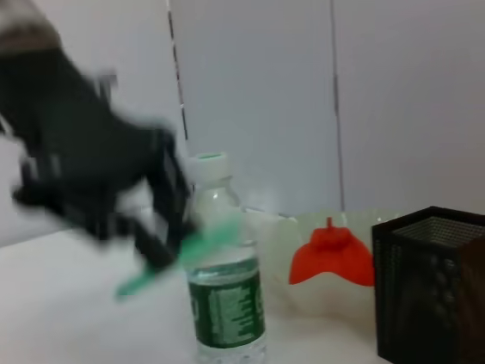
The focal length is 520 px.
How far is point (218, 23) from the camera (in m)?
0.86
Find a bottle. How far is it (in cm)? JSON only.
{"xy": [224, 280], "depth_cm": 40.7}
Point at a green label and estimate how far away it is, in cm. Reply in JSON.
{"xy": [228, 311], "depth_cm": 41.2}
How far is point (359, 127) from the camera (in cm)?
67.2
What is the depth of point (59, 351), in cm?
51.1
